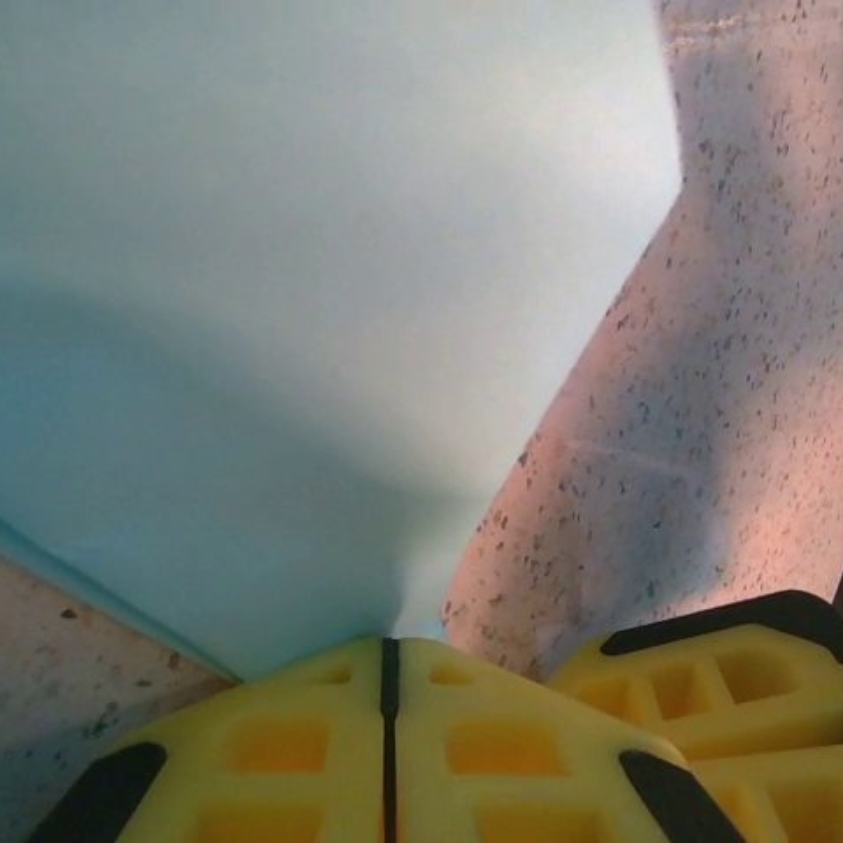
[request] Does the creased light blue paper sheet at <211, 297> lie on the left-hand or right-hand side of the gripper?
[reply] Left
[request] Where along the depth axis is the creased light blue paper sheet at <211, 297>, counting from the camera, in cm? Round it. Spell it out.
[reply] Seven centimetres
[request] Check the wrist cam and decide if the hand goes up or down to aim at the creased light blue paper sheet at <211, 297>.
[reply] Up
